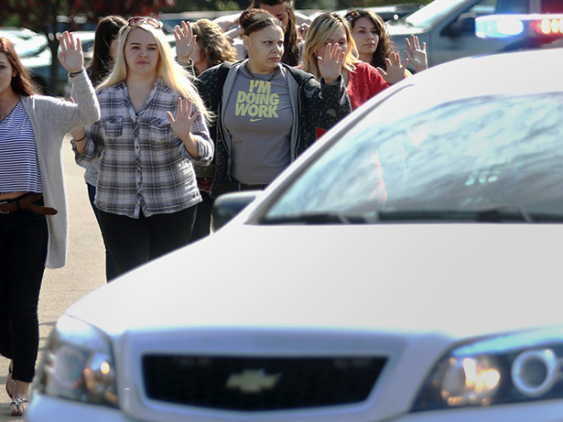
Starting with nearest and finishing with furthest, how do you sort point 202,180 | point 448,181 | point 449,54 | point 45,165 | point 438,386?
point 438,386, point 448,181, point 45,165, point 202,180, point 449,54

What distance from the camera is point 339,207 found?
27.0 ft

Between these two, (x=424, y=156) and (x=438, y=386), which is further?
(x=424, y=156)

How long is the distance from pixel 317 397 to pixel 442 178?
2.14 m

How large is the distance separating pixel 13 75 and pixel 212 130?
1979mm

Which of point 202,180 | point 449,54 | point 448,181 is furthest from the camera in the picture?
point 449,54

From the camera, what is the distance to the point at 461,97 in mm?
9018

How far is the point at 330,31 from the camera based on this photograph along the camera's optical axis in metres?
15.2

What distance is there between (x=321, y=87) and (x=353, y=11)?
12.5 feet

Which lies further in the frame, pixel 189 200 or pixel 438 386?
pixel 189 200

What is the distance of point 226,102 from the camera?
14393mm

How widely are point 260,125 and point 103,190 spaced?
0.96 m

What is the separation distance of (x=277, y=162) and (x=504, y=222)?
6.76 meters

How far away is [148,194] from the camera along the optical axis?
44.6 feet

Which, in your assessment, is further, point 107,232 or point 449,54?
point 449,54

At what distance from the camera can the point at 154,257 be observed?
14.1 metres

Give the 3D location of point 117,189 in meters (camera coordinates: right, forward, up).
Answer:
(-0.82, 13.68, 0.11)

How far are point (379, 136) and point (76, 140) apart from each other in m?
5.01

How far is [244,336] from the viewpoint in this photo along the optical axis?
20.8ft

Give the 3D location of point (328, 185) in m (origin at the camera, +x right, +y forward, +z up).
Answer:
(0.15, 8.55, 0.08)

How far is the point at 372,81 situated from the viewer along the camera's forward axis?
51.5 ft

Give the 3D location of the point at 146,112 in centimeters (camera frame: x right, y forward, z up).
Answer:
(-67, 1360, 49)

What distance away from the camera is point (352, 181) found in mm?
8524
